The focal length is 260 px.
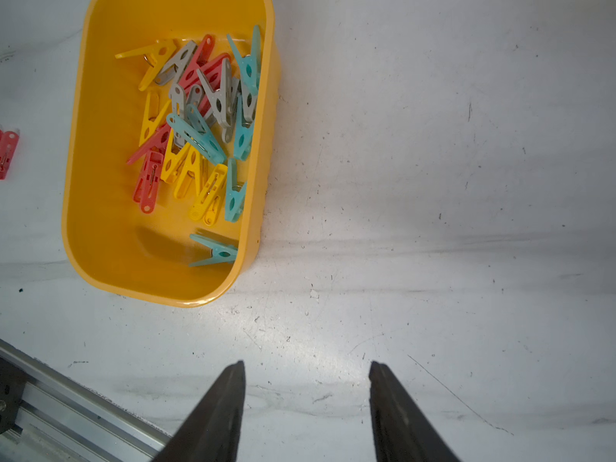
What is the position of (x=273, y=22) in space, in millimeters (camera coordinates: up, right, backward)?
(140, -25, -185)

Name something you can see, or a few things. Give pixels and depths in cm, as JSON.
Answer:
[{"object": "storage box", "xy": [115, 244], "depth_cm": 25.2}]

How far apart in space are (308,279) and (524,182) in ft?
0.651

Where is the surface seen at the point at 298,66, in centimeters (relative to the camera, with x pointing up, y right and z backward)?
(14.7, -0.9, -24.8)

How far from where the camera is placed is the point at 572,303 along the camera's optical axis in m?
0.206

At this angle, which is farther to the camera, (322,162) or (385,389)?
(322,162)

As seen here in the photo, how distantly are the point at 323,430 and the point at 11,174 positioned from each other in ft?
1.447

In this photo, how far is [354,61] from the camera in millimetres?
239

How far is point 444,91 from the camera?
225 millimetres

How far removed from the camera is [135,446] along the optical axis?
0.273 m

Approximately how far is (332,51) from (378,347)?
258 mm

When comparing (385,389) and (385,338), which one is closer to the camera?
(385,389)

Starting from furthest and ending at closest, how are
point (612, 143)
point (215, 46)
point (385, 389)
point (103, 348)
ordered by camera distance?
point (103, 348) → point (215, 46) → point (612, 143) → point (385, 389)

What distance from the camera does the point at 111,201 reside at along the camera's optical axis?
0.251m

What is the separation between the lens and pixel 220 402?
7.3 cm

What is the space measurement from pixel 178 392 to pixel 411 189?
0.972 feet

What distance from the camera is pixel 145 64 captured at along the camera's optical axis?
0.262 meters

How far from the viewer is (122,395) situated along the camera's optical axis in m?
0.278
